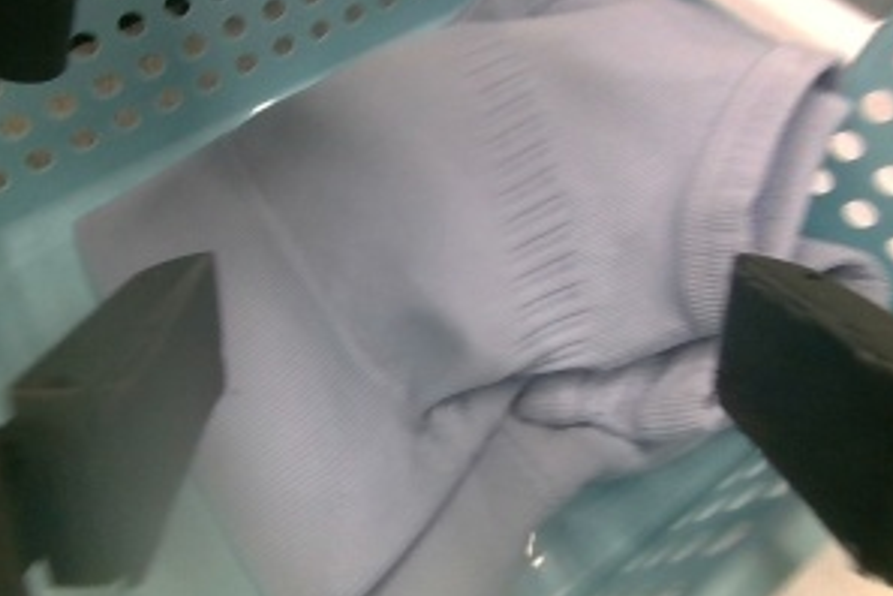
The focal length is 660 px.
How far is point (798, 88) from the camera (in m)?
0.154
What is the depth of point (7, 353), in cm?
19.4
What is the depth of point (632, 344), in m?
0.146
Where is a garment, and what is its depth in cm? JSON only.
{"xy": [473, 218], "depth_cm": 15.2}
